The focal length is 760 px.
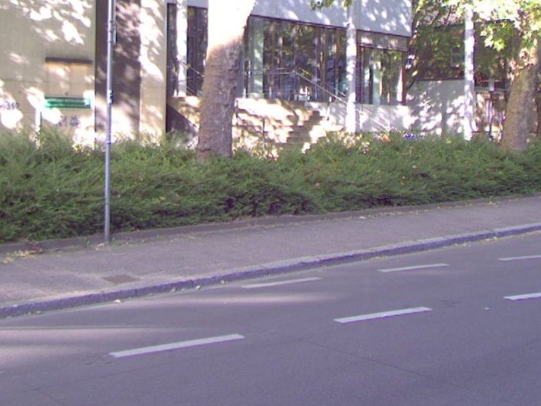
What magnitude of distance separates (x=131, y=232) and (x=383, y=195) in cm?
555

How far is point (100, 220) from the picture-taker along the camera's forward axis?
9428 millimetres

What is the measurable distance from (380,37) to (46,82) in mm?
19622

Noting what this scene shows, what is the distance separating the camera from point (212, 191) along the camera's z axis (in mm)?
10681

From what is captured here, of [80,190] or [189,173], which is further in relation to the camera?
[189,173]

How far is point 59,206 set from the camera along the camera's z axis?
9.20 metres

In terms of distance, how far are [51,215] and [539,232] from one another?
7546 mm

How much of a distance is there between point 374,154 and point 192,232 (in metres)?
6.09

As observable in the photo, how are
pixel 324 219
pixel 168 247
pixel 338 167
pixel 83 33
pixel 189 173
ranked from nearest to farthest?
pixel 168 247, pixel 189 173, pixel 324 219, pixel 338 167, pixel 83 33

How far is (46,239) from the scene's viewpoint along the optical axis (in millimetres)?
8842

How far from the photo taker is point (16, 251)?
8430 millimetres

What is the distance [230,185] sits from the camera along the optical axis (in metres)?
10.8

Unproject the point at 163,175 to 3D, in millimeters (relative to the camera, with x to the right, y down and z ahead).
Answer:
(-1524, -369, 10617)

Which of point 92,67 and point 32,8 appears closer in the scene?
point 32,8

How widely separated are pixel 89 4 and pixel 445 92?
30.2 m

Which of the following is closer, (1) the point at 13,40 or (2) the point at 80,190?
(2) the point at 80,190

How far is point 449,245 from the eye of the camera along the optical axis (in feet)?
35.5

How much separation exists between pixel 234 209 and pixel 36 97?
8241 millimetres

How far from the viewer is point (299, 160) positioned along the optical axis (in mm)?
13647

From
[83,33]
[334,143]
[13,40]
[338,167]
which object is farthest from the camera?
[83,33]

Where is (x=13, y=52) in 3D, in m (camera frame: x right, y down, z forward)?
(-5.81, -3.25, 16.52)

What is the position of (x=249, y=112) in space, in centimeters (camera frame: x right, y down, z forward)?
(-61, -248, 2136)

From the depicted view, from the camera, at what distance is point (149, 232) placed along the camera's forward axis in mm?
9816
